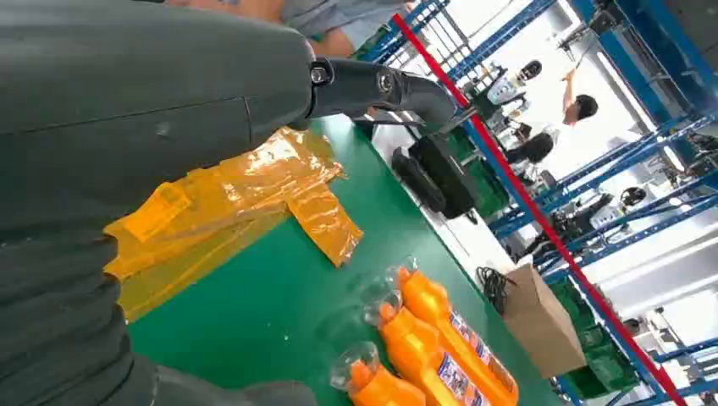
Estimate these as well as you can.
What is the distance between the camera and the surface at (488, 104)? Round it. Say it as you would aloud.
three hundred fifty-seven centimetres
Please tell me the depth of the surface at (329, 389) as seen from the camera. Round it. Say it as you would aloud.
thirty-nine centimetres
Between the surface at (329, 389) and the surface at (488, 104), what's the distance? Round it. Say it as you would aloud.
three hundred sixty-two centimetres
